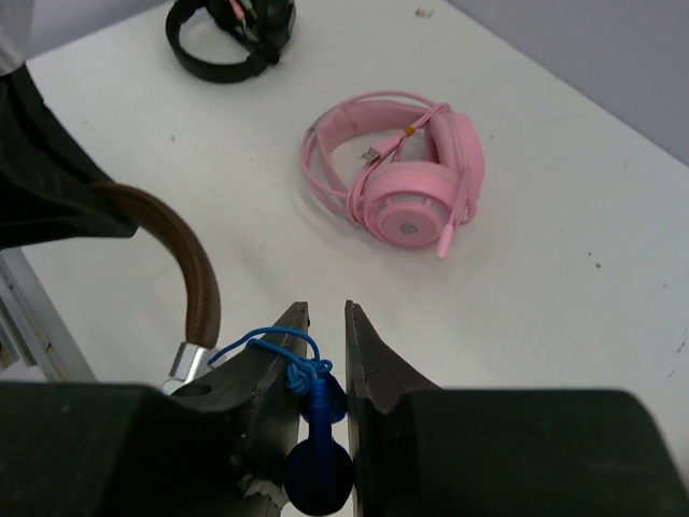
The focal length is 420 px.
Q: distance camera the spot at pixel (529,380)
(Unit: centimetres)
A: Its depth is about 41.1 cm.
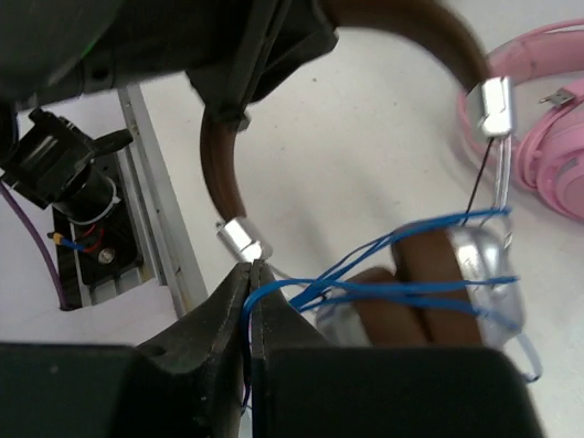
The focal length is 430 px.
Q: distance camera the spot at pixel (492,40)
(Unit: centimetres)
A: Its depth is about 49.0 cm.
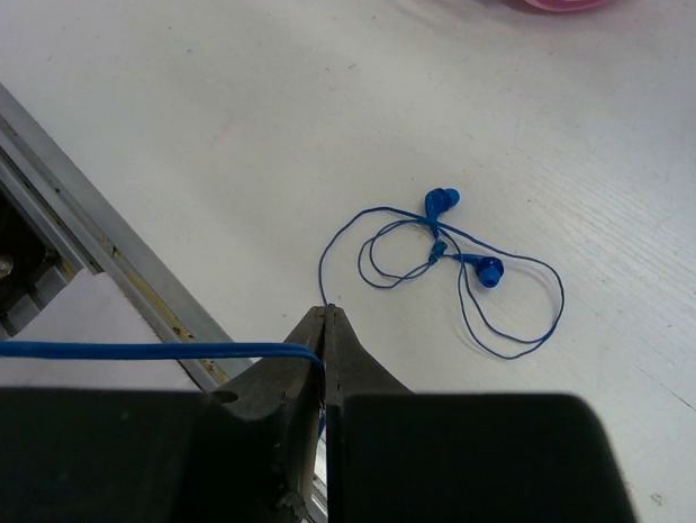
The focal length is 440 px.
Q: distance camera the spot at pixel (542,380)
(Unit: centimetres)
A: Its depth is about 25.1 cm.
